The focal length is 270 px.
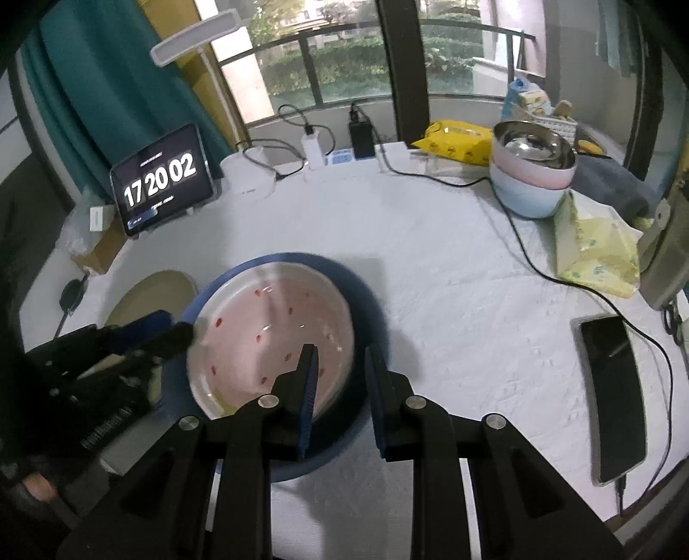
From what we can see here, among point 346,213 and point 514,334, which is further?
point 346,213

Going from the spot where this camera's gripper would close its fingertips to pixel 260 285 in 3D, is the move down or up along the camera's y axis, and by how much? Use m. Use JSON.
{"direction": "up", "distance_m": 0.033}

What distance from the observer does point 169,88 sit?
31.7cm

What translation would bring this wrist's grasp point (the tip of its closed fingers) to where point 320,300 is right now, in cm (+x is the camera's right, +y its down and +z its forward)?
(-1.5, -2.4, 4.5)

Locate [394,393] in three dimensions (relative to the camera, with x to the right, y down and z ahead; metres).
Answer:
(0.018, 0.038, 0.082)

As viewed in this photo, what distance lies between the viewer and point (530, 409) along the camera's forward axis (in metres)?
0.156

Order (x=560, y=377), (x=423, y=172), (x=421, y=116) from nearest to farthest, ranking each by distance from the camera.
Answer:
(x=560, y=377)
(x=423, y=172)
(x=421, y=116)

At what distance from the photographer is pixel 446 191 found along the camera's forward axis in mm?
353

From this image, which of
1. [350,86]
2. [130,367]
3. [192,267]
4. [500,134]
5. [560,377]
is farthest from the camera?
[350,86]

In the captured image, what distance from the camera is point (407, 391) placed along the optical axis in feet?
0.278

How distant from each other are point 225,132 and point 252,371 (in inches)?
18.77

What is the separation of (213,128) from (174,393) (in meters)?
0.490

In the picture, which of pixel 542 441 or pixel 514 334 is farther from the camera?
pixel 514 334

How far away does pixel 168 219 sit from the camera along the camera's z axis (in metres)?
0.469

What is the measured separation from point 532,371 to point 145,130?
759 millimetres

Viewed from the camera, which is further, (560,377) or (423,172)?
(423,172)

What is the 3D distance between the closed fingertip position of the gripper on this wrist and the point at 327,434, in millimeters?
42

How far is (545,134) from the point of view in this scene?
0.750 ft

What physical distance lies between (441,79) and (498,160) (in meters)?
1.946

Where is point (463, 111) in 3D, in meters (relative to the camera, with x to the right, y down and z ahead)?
(0.870, -1.196, 1.447)

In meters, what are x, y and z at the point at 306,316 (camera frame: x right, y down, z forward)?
(-0.024, 0.025, 0.184)

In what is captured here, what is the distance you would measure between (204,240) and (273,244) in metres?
0.141

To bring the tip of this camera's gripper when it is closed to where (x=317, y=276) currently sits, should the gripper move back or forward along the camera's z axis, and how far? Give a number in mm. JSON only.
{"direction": "forward", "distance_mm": 42}

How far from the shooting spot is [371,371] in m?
0.098

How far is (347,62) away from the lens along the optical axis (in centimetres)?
140.2

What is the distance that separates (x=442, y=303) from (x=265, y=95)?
2.096 meters

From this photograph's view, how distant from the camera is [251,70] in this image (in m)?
1.416
